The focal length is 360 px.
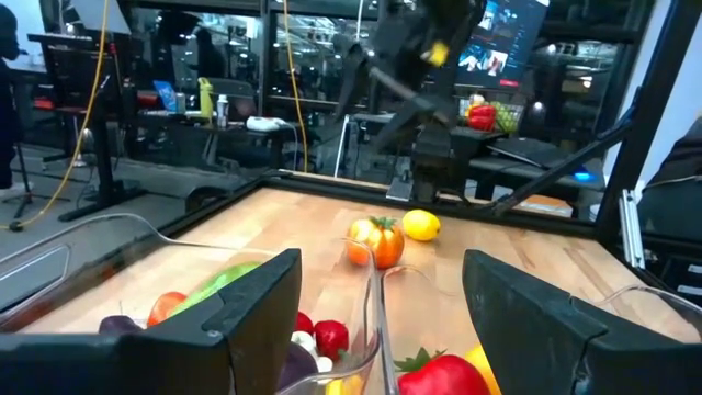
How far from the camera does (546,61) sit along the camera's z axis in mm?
2910

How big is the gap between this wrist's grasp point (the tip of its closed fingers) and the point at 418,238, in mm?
494

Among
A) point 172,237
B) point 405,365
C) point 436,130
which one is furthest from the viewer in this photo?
point 436,130

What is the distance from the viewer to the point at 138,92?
227.3 cm

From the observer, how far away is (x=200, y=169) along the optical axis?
12.059 ft

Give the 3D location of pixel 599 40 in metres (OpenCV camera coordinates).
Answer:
(1.985, -1.303, 2.841)

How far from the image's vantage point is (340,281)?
17.95 inches

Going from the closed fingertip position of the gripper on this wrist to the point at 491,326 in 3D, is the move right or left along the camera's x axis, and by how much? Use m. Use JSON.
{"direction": "right", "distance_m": 0.024}

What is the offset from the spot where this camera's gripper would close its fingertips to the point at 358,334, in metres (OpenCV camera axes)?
(-0.006, 0.116, 0.252)

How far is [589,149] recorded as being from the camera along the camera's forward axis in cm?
64.0

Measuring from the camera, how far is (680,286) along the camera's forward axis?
669 millimetres

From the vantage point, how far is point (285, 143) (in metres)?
2.45

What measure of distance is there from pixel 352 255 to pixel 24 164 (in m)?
4.22

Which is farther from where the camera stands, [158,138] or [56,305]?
[158,138]

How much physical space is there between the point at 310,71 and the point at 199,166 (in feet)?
5.01

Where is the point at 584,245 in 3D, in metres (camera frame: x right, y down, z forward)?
(0.429, 0.082, 0.656)

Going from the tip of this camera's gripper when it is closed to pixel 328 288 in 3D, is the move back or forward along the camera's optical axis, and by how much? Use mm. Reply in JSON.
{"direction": "forward", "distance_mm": 327}

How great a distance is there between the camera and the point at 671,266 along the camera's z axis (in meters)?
0.67

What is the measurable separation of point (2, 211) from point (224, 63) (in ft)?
6.43

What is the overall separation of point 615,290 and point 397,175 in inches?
20.04

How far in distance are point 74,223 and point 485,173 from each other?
272.2cm

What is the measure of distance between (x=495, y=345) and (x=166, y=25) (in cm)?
359.7

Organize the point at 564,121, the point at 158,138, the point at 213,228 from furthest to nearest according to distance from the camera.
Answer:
the point at 158,138
the point at 564,121
the point at 213,228

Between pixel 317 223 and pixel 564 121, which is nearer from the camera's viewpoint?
pixel 317 223

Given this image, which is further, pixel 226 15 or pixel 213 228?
pixel 226 15

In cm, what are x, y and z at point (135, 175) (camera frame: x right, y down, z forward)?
(-218.6, -26.2, 352.4)

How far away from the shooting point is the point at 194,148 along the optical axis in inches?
141.38
